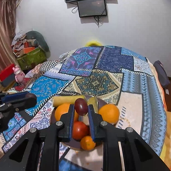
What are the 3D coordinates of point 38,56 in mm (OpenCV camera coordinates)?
(-858, -538, 1338)

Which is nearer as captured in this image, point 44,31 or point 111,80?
point 111,80

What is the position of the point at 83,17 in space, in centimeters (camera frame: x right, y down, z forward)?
(-0.5, -97.3, 92.6)

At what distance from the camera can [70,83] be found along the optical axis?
40.4cm

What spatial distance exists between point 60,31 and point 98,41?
0.67 meters

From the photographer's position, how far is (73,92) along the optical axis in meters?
0.34

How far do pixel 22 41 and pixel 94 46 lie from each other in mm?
1572

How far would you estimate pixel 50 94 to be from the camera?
34.1 cm

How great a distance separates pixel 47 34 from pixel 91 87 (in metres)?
1.49

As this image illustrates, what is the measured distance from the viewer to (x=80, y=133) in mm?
172

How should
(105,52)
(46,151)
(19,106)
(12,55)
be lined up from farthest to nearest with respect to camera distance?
(12,55), (105,52), (19,106), (46,151)

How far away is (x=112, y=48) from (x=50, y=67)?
651 mm

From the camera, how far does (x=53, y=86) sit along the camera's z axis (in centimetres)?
40.4

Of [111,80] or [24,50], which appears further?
[24,50]

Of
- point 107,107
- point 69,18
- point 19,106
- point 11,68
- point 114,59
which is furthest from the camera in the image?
point 69,18

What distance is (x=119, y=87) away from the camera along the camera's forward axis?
0.34 meters

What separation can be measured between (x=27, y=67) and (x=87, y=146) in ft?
5.33

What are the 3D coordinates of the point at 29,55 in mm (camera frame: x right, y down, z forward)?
(-929, -520, 1158)

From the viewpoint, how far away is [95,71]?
429 mm

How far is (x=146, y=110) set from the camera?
0.680 ft

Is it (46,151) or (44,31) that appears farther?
(44,31)

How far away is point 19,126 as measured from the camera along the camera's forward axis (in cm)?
20.2

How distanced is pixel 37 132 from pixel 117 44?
137.2cm
